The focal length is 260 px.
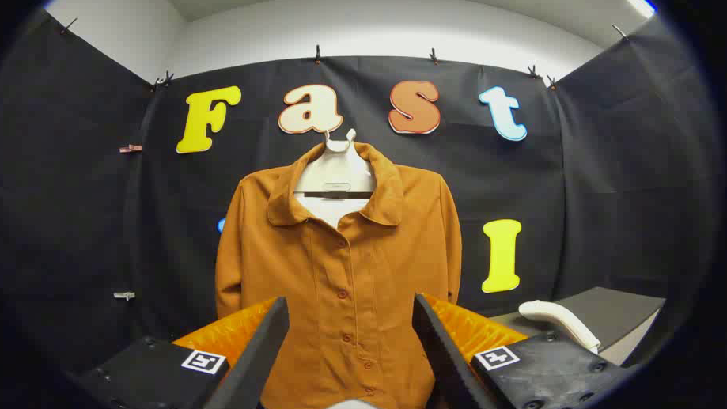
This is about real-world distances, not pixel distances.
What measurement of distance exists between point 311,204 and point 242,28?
143.0 centimetres

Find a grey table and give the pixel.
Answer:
(618, 311)

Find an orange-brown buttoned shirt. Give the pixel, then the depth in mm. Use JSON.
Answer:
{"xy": [345, 275], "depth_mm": 410}

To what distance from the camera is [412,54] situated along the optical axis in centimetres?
101.6

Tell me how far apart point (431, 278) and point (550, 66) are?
1699 millimetres

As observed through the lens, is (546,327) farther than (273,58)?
No

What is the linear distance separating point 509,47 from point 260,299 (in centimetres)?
179.7

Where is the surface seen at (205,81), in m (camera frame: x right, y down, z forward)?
(-0.698, -0.621, 0.866)

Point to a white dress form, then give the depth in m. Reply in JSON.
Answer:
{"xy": [335, 174], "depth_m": 0.462}

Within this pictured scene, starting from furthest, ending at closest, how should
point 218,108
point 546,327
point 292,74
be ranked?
point 292,74, point 218,108, point 546,327

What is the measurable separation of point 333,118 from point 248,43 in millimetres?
790

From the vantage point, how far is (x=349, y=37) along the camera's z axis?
1.025 meters

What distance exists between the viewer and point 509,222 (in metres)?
0.917

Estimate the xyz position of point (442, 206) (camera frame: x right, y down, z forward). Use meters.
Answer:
(0.143, 0.004, 0.454)

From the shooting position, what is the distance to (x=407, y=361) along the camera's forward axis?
15.23 inches

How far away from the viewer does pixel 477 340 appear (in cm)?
8.9

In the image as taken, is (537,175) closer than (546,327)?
No

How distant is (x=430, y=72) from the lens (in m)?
0.963

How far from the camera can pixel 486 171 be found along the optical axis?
0.928 m

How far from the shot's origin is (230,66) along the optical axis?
3.097 ft
